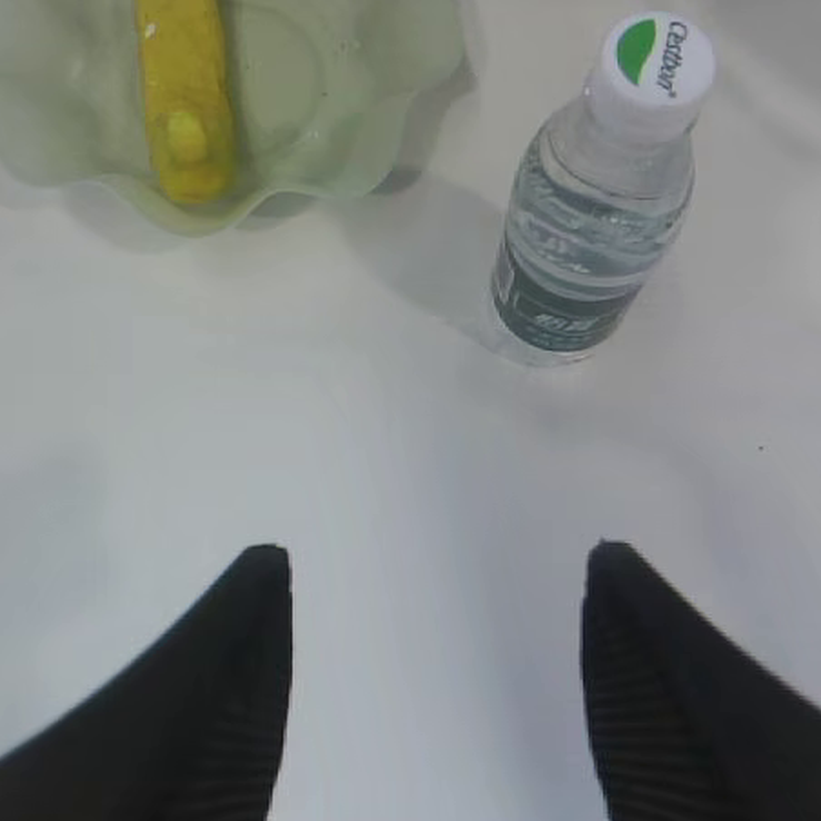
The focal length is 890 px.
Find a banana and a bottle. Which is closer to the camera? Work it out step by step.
Banana: at (182, 60), depth ≈ 39.7 cm
Bottle: at (589, 222), depth ≈ 28.4 cm
Depths: 28.4 < 39.7
Closer to the camera: bottle
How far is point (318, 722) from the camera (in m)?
0.346
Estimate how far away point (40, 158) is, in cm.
37.4
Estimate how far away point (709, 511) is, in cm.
37.9
